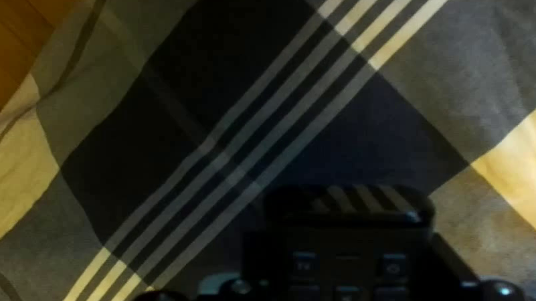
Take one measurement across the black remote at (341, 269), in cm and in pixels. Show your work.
Real size ~ 5.0 cm
Edges: (245, 251), (410, 283)
Size in pixels = sqrt((410 - 245)**2 + (283 - 251)**2) = 168 px
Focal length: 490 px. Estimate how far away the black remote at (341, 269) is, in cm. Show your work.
Depth = focal length * real size / size in pixels = 490 * 5.0 / 168 = 14.6 cm
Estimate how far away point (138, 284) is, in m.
0.27
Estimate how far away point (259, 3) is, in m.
0.23
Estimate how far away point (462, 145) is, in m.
0.22
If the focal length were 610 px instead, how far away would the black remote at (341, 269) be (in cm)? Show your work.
Depth = focal length * real size / size in pixels = 610 * 5.0 / 168 = 18.2 cm
